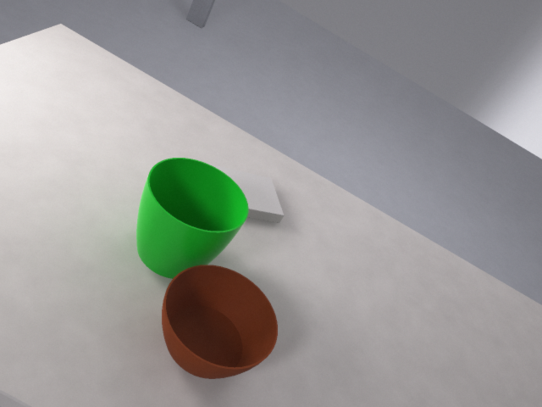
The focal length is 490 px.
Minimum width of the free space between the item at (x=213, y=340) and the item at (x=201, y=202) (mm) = 9 millimetres
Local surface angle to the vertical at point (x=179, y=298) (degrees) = 23 deg
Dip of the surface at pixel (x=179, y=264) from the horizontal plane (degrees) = 78 deg
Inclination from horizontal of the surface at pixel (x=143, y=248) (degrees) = 75 deg
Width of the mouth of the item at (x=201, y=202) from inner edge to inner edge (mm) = 147 millimetres
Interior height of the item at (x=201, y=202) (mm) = 127 millimetres
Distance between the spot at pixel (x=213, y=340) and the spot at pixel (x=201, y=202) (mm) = 224 millimetres
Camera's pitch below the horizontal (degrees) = 34 deg
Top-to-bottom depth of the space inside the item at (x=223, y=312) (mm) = 64 millimetres
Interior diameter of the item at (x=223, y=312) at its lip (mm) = 156 millimetres
